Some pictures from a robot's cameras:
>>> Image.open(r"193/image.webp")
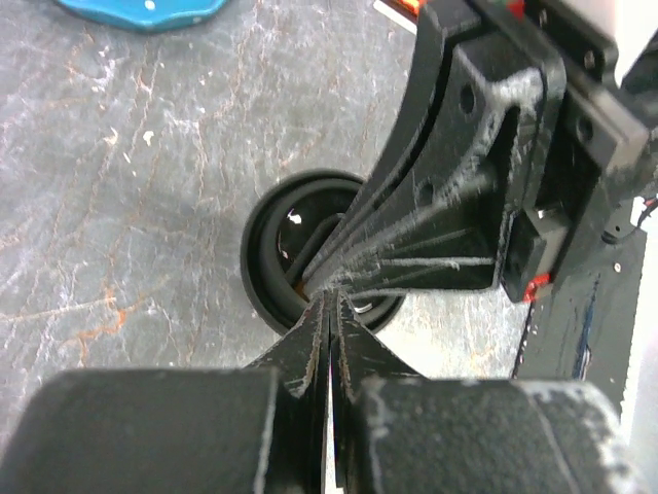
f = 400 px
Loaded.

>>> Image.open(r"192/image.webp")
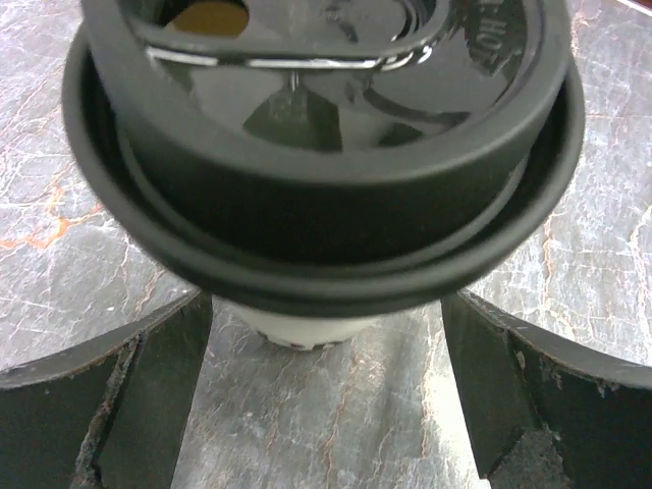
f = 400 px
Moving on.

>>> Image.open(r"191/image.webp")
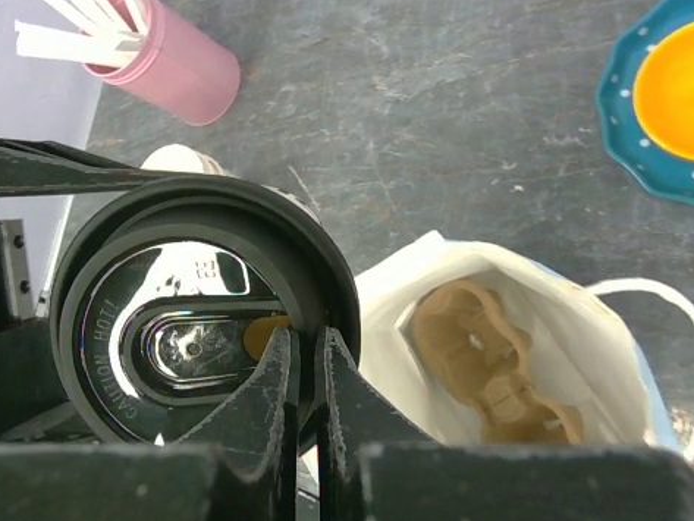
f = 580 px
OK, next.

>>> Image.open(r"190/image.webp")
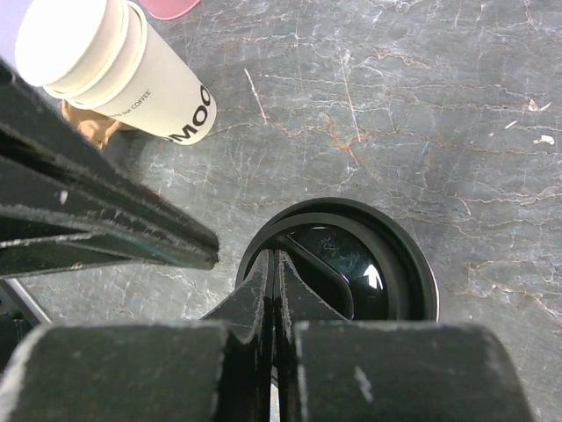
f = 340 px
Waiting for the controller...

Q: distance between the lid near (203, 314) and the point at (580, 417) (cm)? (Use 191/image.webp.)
40.8 cm
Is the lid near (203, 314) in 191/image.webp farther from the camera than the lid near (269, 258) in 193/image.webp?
no
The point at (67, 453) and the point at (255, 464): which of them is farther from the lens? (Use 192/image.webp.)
the point at (255, 464)
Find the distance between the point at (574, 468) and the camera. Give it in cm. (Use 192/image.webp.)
7.1 cm
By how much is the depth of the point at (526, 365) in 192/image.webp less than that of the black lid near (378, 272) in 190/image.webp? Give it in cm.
5.8 cm
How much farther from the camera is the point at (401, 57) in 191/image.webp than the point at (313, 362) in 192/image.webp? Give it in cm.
45.7 cm
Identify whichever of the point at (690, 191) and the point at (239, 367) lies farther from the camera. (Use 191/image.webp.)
the point at (690, 191)
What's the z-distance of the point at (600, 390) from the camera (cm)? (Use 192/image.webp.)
6.3 cm
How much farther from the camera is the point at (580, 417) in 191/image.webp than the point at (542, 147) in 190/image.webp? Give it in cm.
24.5 cm
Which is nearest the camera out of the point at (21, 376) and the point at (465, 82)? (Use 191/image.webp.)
the point at (21, 376)
